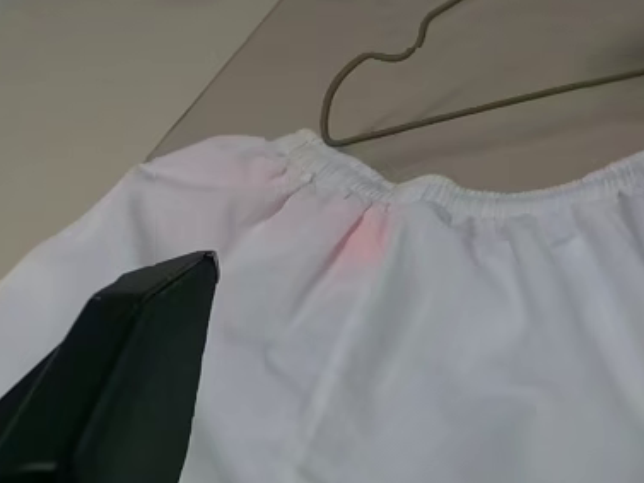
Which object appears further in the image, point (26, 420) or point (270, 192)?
point (270, 192)

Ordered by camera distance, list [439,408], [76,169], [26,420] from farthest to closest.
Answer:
[76,169] > [439,408] > [26,420]

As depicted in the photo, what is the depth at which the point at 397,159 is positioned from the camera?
1.332ft

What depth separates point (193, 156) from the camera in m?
0.381

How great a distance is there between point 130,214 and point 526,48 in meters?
0.299

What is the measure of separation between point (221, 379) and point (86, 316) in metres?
0.210

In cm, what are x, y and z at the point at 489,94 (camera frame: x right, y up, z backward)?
(11.0, 9.7, -43.9)

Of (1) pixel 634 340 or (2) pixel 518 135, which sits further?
(2) pixel 518 135

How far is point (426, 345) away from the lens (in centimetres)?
28.0

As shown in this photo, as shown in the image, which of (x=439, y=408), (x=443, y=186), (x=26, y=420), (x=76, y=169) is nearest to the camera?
(x=26, y=420)

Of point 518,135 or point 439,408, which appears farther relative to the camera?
point 518,135

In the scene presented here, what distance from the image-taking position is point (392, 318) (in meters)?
0.292

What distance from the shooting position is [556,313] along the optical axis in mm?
278

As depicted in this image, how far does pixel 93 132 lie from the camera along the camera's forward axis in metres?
0.518

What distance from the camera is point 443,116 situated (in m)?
0.425

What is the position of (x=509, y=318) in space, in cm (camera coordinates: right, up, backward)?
(8.0, -3.3, -28.1)

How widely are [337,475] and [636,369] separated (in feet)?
0.395

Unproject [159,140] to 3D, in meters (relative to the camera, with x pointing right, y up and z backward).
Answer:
(-0.114, 0.071, -0.484)

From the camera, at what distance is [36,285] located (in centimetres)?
35.6

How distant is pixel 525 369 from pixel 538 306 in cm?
3.3

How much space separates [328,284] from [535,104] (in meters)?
0.198

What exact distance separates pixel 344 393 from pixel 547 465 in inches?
3.22

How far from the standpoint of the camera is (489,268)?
11.89 inches
